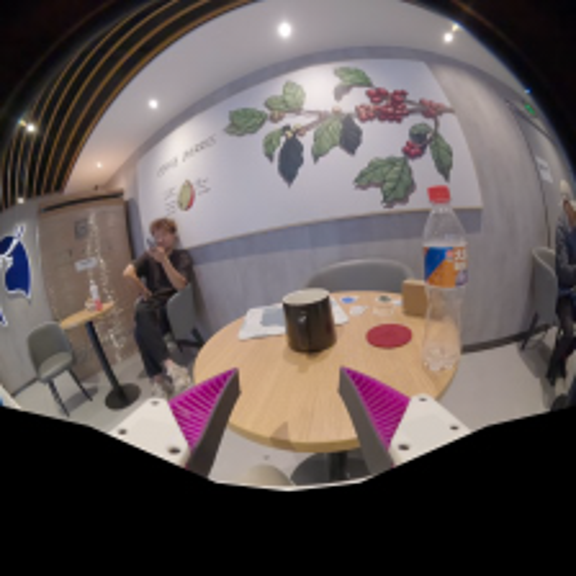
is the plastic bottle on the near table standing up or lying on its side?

standing up

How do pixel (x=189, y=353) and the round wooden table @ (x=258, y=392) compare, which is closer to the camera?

The round wooden table @ (x=258, y=392).

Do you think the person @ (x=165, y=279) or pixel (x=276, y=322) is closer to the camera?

Pixel (x=276, y=322).

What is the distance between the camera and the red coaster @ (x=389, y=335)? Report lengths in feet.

1.3 feet.

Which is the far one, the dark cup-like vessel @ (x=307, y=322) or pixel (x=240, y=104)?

Pixel (x=240, y=104).

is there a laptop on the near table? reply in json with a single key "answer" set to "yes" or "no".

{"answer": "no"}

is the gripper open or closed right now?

open

